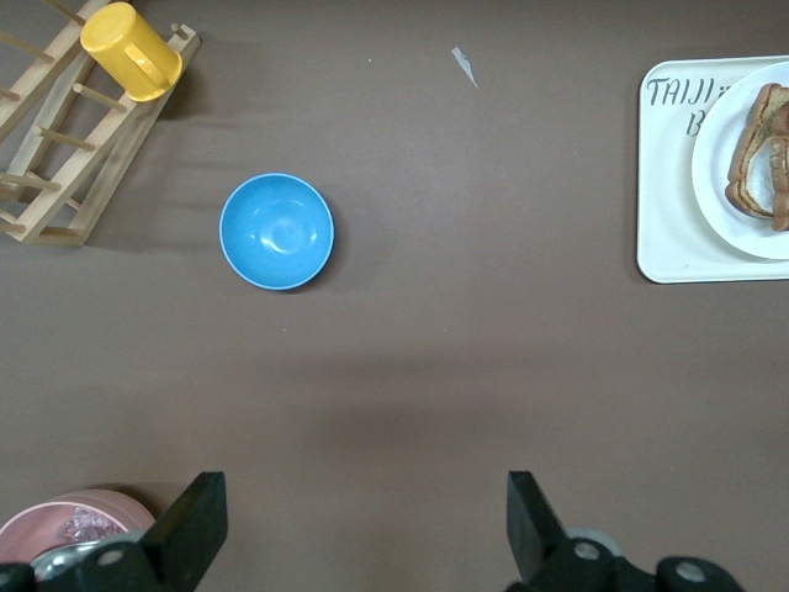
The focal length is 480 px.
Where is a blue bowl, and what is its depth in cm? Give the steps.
Location: (275, 222)
Opposite edges: (235, 190), (317, 273)
Size in pixels = √((317 - 235)² + (273 - 190)²) = 117 px
Physical size ≈ 13.6 cm
Distance from the camera = focal length · physical size / size in pixels = 480 · 13.6 / 117 = 55.8 cm
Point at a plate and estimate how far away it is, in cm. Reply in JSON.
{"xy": [748, 233], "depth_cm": 59.1}
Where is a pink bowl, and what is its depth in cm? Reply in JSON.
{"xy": [28, 533], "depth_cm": 60.5}
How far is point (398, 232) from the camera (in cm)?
60.4
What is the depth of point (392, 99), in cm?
58.8
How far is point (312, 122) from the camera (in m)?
0.59
